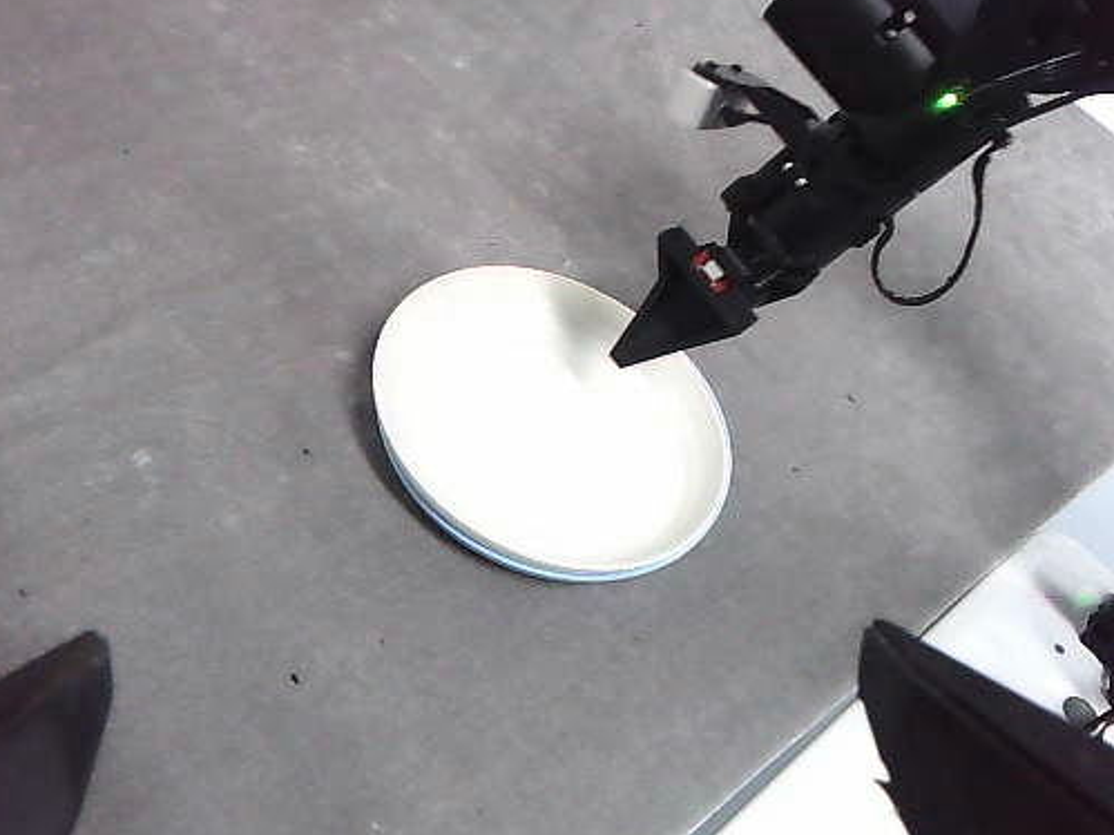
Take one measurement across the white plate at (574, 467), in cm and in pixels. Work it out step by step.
Actual size ≈ 20.0 cm
Opposite edges: (400, 304), (690, 548)
Size in pixels = √((690 − 400)² + (548 − 304)²) = 379 px
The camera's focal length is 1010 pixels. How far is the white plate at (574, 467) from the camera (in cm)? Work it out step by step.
Depth = focal length × actual size / size in pixels = 1010 × 20.0 / 379 = 53.3 cm
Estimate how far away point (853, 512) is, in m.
0.59
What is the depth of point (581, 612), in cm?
50.5
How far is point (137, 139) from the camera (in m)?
0.63
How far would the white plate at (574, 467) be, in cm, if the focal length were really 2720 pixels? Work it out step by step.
Depth = focal length × actual size / size in pixels = 2720 × 20.0 / 379 = 143.5 cm
